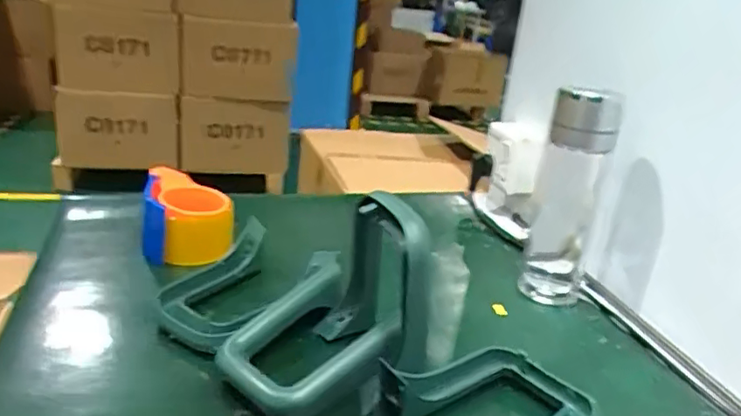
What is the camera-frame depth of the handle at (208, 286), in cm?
60.5
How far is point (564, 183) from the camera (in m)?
0.627
